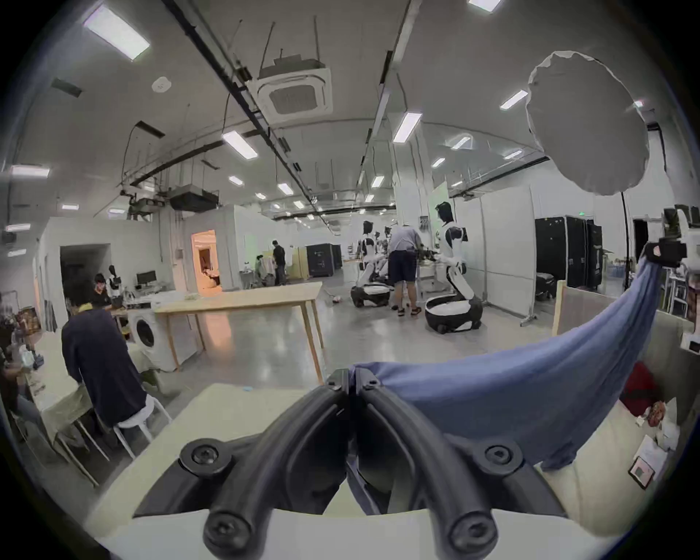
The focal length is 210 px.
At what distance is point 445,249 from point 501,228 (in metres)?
1.13

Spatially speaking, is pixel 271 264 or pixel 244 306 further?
pixel 271 264

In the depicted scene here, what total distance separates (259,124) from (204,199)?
3670 mm

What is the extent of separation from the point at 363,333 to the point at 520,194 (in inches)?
109.82

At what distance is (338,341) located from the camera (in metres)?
2.44

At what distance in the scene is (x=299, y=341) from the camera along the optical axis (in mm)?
2528

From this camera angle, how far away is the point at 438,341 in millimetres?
2110

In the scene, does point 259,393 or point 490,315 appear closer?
point 259,393

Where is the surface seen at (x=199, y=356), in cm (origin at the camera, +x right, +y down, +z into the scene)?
(-191.2, 95.5, 206.5)

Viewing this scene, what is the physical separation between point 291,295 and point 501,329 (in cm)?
240.2

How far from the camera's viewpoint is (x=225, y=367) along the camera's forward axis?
1.84 m

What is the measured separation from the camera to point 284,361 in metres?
2.02

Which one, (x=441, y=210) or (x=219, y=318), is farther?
(x=219, y=318)

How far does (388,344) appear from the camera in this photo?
2.21 meters

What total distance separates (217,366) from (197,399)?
55.40 inches

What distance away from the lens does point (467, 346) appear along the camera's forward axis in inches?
73.63

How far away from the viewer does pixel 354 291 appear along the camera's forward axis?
366.6cm

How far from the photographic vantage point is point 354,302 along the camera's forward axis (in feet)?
12.21

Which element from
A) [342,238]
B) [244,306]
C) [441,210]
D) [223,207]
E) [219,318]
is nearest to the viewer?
[244,306]

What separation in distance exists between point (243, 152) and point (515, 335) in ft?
17.92

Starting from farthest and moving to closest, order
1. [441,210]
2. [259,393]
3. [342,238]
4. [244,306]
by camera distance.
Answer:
[342,238]
[441,210]
[244,306]
[259,393]

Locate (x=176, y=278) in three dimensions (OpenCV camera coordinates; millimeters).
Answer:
(-5889, -82, 5417)

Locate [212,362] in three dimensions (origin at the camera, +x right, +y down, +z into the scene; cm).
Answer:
(-160.7, 94.7, 194.0)
